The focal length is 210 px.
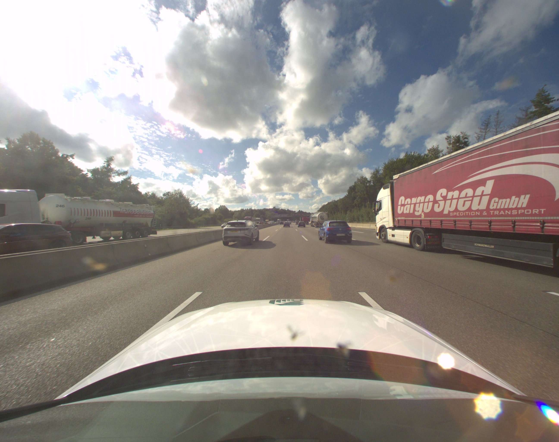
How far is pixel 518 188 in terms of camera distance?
5785 millimetres

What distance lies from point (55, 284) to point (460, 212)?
12.6m

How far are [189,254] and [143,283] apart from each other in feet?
15.0

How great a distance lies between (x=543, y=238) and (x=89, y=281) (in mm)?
12311

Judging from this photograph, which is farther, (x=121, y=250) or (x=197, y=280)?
(x=121, y=250)

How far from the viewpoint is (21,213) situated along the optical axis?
507 inches

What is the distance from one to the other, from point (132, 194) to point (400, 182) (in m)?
73.5

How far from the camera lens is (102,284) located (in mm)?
5230

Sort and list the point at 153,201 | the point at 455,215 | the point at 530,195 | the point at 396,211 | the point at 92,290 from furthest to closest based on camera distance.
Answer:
1. the point at 153,201
2. the point at 396,211
3. the point at 455,215
4. the point at 530,195
5. the point at 92,290

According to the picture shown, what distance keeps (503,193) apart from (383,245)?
258 inches

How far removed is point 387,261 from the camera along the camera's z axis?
7.67 metres

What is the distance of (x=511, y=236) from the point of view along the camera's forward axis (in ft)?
21.5

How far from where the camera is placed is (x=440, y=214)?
8636 mm

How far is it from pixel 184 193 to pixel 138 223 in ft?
141

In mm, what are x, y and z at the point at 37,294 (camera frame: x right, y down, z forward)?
(-5473, 1648, 4649)

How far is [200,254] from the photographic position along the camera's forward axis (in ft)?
32.9

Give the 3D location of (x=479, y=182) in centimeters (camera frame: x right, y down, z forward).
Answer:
(646, -121, 690)

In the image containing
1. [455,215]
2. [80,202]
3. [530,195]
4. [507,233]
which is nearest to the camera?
[530,195]

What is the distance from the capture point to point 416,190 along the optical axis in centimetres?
1016

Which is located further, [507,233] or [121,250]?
[121,250]

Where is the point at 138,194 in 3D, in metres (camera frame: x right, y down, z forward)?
(-44.52, -7.78, 64.43)

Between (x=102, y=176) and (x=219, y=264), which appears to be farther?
(x=102, y=176)

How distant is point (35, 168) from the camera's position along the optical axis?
3306 cm
